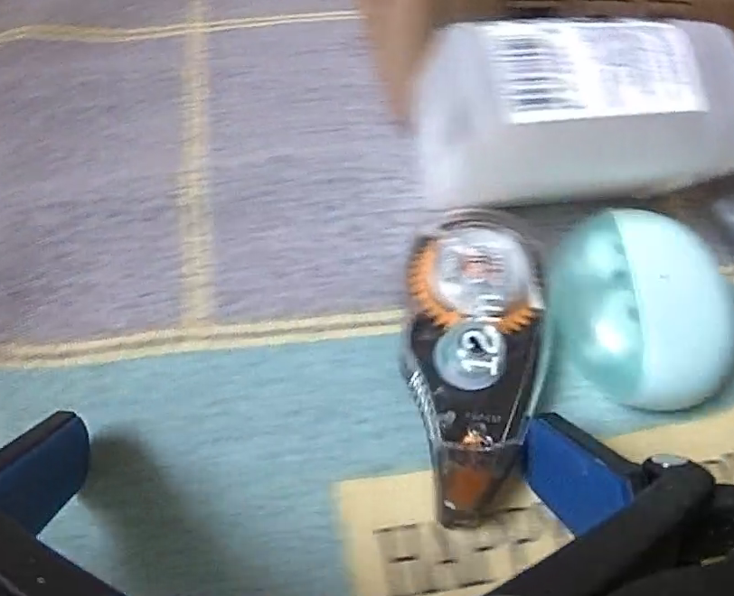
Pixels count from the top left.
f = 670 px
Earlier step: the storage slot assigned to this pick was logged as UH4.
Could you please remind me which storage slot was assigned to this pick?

Slot UH4

Straight-line distance, the surface at [6, 200] to the pale green egg-shaped case at [644, 309] in cm?

~18.4 cm

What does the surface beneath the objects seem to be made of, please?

It seems to be made of woven fabric.

Please determine whether the pale green egg-shaped case at [644, 309] is closer to the camera than the surface at [154, 55]. (yes/no)

Yes.

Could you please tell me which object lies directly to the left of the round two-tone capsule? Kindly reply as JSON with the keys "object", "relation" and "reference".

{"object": "correction tape dispenser", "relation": "left of", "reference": "round two-tone capsule"}

how far away is the point at [95, 158] from the correction tape dispenser at [474, 348]
Measure in cm.

Roughly 13.5 cm in a straight line.

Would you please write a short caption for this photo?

Gripper over small items on patterned cloth

